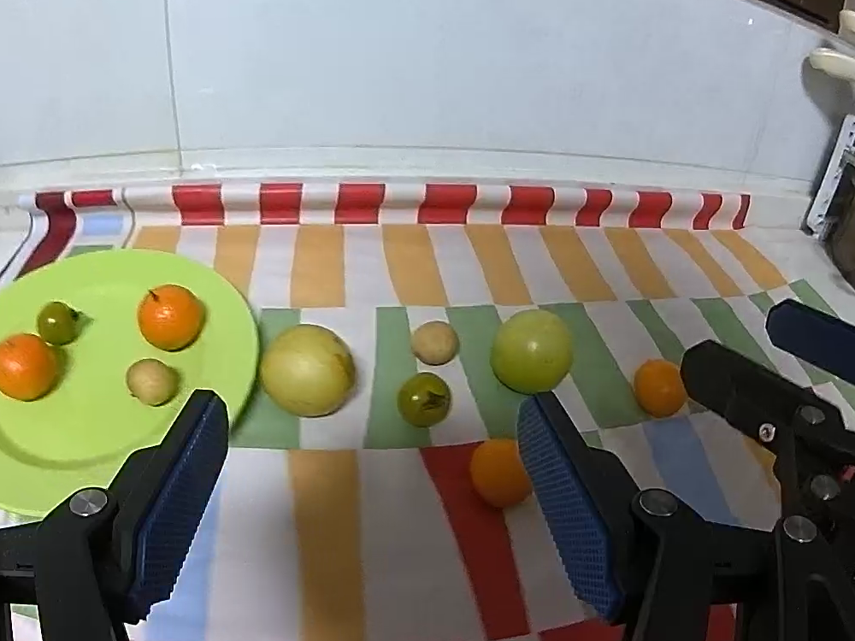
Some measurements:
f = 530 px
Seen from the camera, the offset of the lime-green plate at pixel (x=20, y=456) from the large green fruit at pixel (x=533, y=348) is 28.6 cm to the left, 5.9 cm down and 5.8 cm back.
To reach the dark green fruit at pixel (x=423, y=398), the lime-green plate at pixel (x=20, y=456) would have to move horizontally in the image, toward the right.
